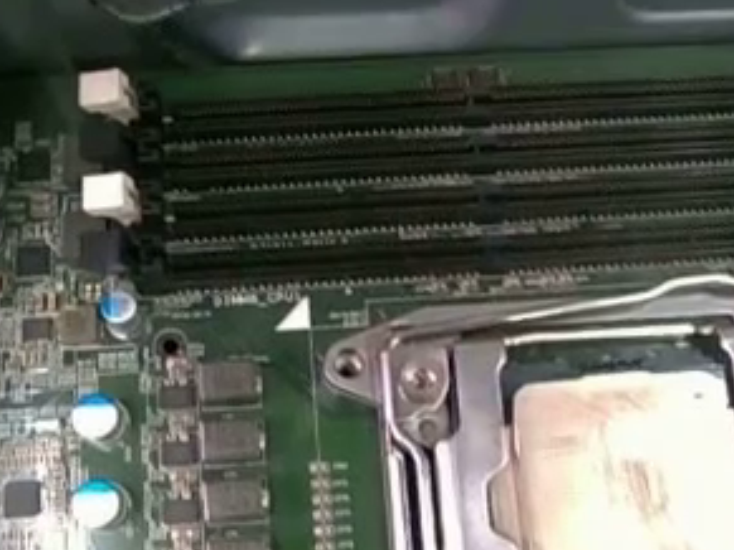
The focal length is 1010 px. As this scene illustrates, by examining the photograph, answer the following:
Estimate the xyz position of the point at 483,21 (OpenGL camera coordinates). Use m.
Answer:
(0.023, 0.050, -0.199)

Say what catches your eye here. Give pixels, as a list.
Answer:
- thin wire lever (702,281)

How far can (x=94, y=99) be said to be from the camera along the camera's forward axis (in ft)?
0.582

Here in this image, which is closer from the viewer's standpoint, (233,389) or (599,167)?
(233,389)

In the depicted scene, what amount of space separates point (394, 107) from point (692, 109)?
0.059 meters

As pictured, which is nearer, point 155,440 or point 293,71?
point 155,440

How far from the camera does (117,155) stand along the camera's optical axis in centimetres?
17.6

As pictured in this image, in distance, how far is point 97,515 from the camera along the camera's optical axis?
16.5 cm

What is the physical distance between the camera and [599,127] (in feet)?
0.653

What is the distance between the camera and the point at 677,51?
0.674 feet

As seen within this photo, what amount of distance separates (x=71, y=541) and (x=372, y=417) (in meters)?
0.057

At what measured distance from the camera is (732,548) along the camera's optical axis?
0.170 meters

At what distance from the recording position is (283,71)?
200 millimetres

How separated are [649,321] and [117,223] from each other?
9.9 cm

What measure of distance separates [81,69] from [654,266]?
4.66 inches

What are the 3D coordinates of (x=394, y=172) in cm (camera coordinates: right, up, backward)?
(0.5, 1.9, -19.3)

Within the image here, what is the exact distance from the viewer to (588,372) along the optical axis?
18.2 cm
